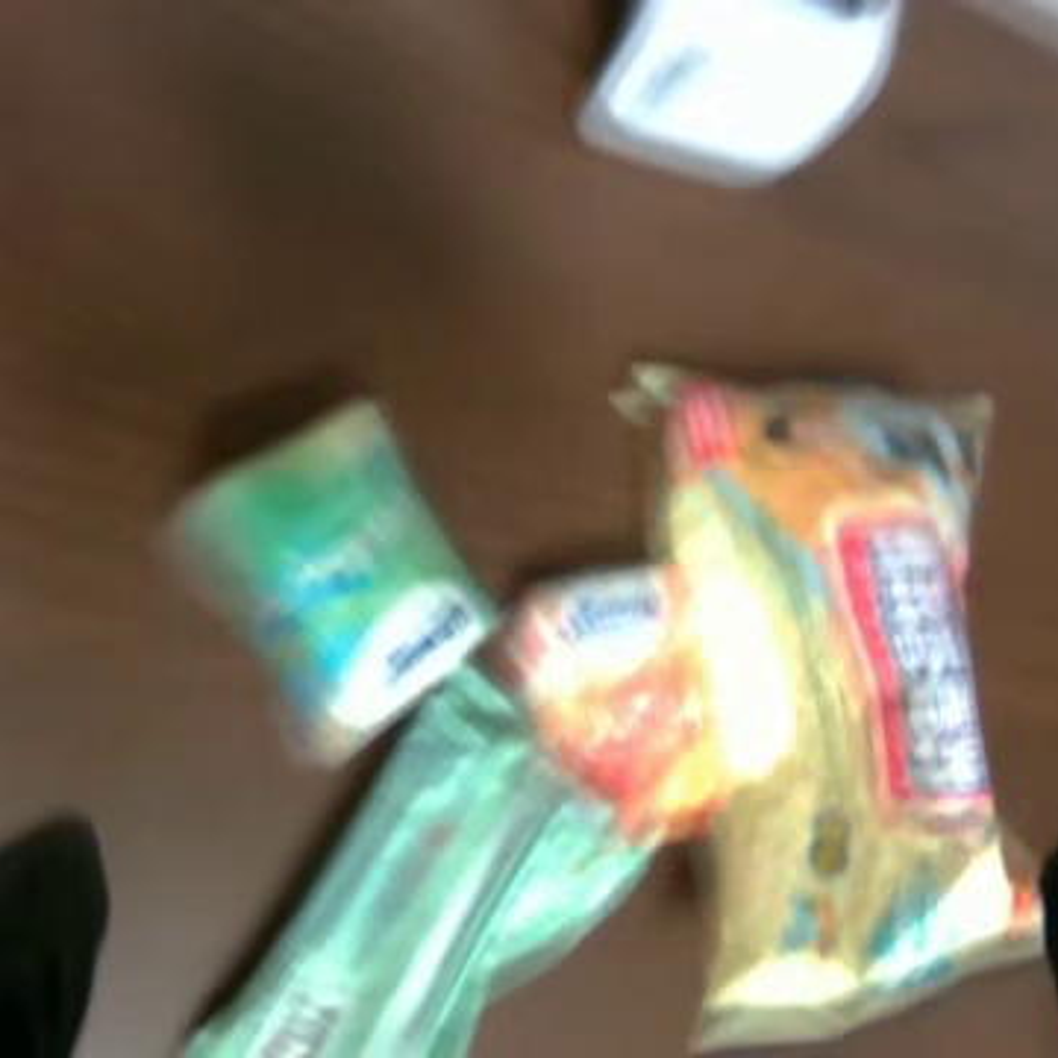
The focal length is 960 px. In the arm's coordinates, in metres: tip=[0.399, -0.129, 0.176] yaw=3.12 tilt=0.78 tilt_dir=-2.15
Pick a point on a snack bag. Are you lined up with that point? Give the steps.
Snack bag: pixel (310, 545)
Spot straight below the gripper: (246, 766)
Offset right in the image ≈ 0.005 m
Offset up in the image ≈ 0.054 m
Image right, in the arm's axes = (cos(yaw), sin(yaw)) = (cos(3.12), sin(3.12)) = (-1.000, 0.022)
Image up, in the arm's axes = (-sin(yaw), cos(yaw)) = (-0.022, -1.000)
Move = offset right * image right + offset up * image up = 0.005 * (-1.000, 0.022) + 0.054 * (-0.022, -1.000) = (-0.006, -0.054) m
Target = tip + move = (0.399, -0.129) + (-0.006, -0.054) = (0.393, -0.183) m
Length of the move = sqrt((-0.006)^2 + (-0.054)^2) = 0.054 m
Lined up (within 0.02 m)? 0.054 >= 0.02, so no
